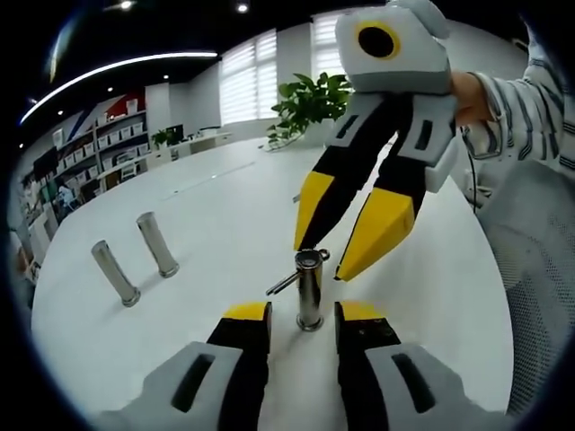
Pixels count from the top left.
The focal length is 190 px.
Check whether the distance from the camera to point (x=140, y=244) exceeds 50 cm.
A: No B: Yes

A

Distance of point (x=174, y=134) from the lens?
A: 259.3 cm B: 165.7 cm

A

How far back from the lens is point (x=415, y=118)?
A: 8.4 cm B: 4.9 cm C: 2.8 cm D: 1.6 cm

A

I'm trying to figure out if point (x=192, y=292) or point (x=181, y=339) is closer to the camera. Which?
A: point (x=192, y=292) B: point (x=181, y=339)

B

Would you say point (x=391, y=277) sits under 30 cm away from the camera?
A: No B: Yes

B

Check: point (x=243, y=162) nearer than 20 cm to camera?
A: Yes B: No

B

